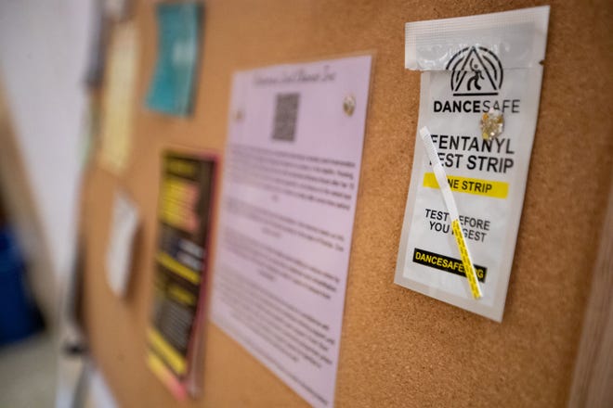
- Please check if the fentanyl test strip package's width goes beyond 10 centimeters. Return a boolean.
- False
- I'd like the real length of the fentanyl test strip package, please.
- 13.5 centimeters.
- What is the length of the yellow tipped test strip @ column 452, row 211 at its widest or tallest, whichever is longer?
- 8.6 centimeters.
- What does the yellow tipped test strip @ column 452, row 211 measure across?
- 0.4 centimeters.
